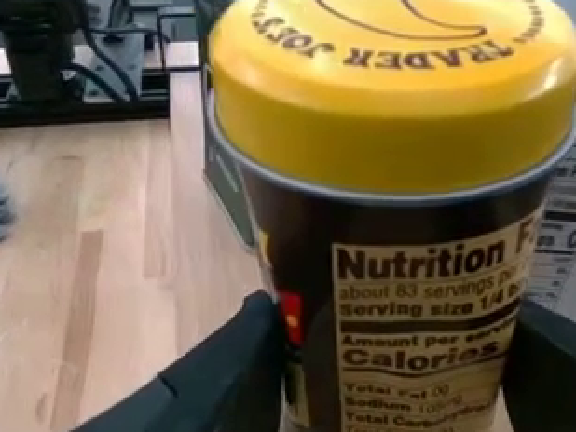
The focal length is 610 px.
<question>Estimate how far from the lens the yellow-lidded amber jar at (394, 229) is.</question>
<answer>about 0.068 m</answer>
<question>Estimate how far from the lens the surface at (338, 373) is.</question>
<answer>about 0.086 m</answer>
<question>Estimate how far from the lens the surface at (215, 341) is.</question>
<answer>about 0.085 m</answer>
